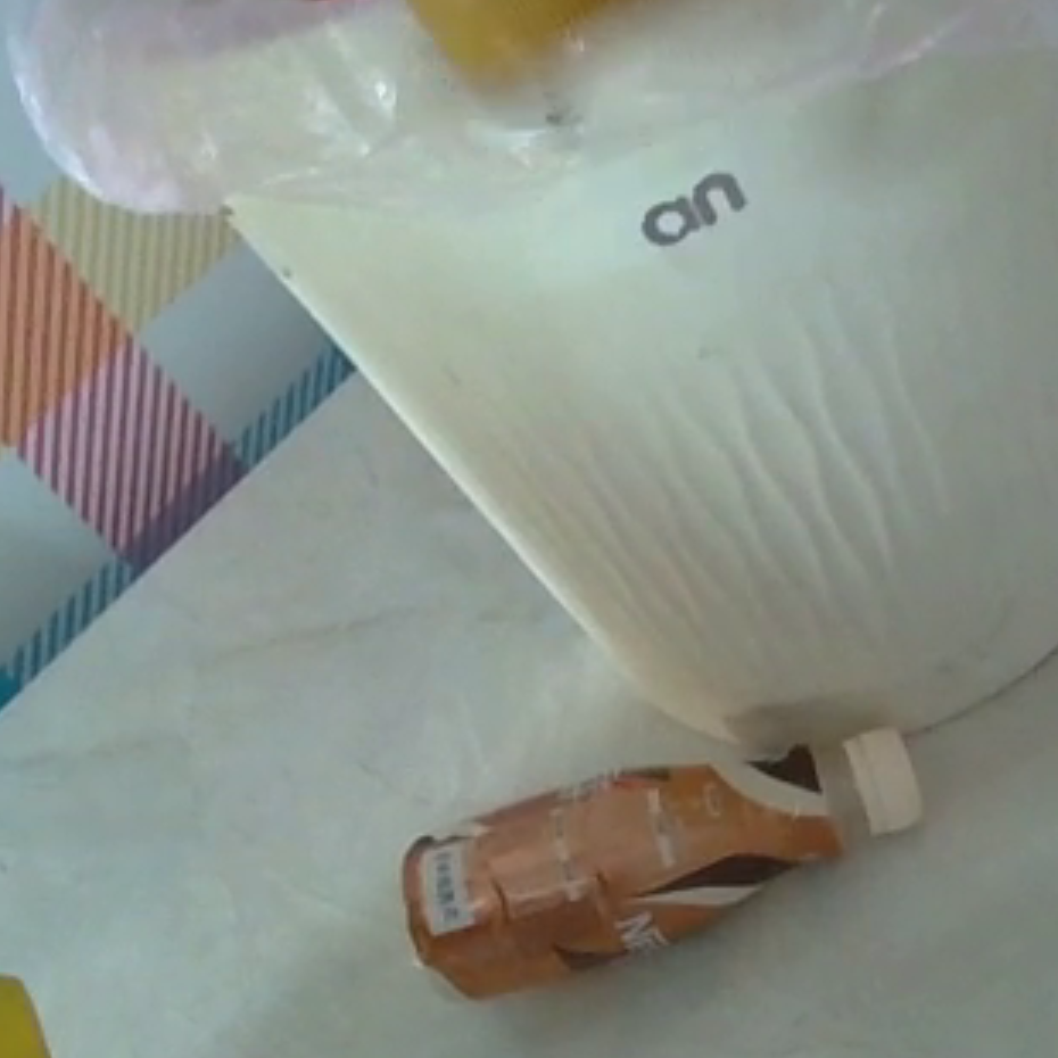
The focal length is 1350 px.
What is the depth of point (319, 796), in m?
0.549
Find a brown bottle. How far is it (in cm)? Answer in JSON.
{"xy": [558, 885], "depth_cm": 40.7}
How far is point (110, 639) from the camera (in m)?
0.680
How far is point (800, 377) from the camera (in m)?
0.322
